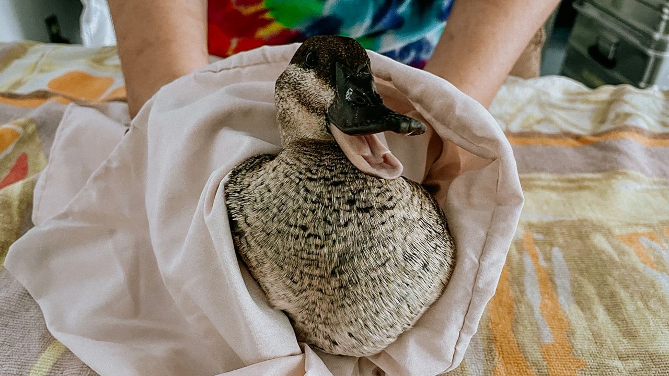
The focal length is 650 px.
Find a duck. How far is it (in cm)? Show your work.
Pixel: (339, 210)
Edge pixels: (310, 38), (363, 354)
Size in the image = √((363 − 310)² + (354 − 38)²) = 320 px
True size ≈ 23.0 cm
Distance = focal length × true size / size in the image = 650 × 23.0 / 320 = 46.7 cm
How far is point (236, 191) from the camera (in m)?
0.496
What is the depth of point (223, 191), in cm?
49.3
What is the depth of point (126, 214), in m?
0.607
